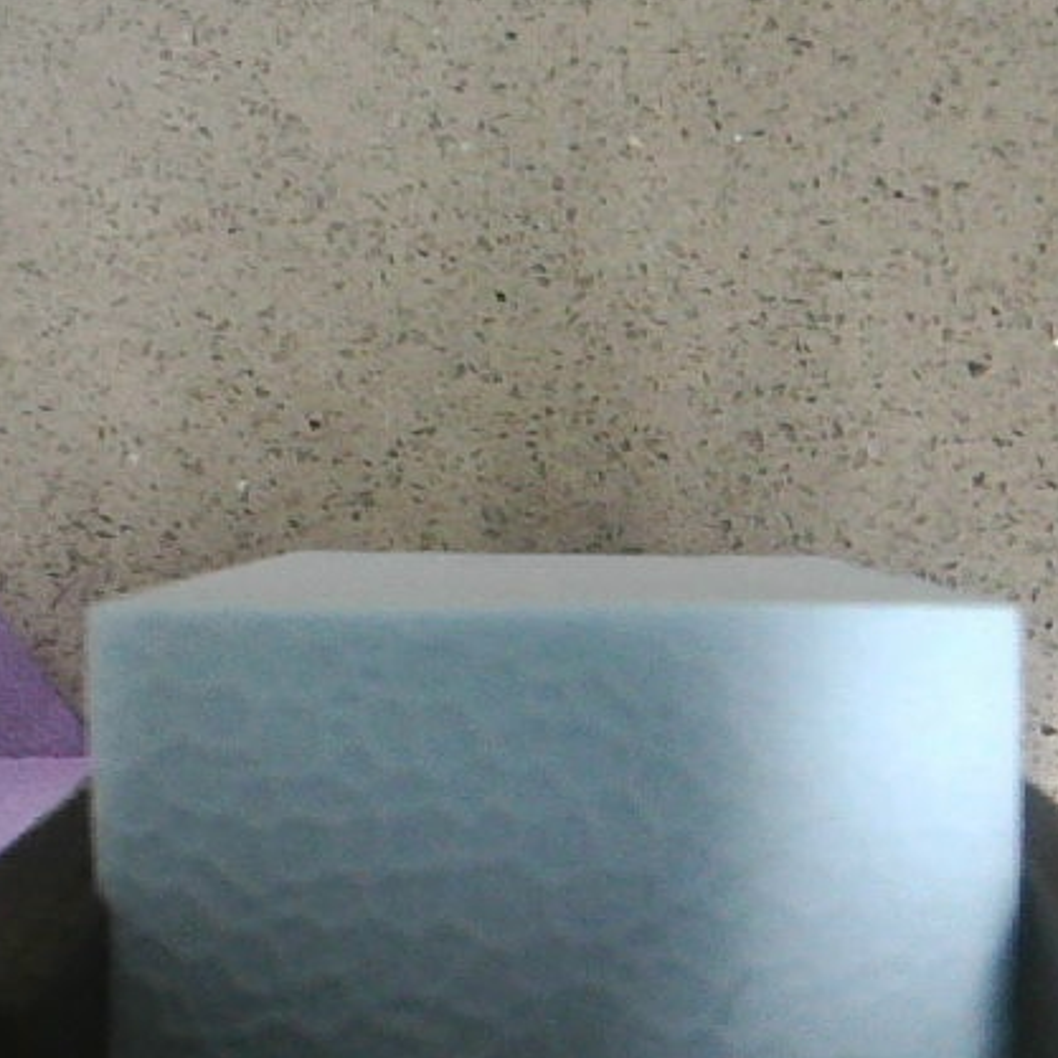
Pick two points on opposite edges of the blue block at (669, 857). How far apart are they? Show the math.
Real size: about 6.0 cm
Endpoints: (100, 857), (1018, 857)
Size in pixels = 1018 - 100 = 918 px
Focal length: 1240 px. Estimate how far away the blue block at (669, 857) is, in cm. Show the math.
Depth = focal length * real size / size in pixels = 1240 * 6.0 / 918 = 8.1 cm
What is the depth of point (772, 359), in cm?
24.2
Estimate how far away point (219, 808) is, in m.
0.080
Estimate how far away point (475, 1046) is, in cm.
7.9
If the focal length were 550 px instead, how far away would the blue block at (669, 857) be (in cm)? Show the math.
Depth = focal length * real size / size in pixels = 550 * 6.0 / 918 = 3.6 cm
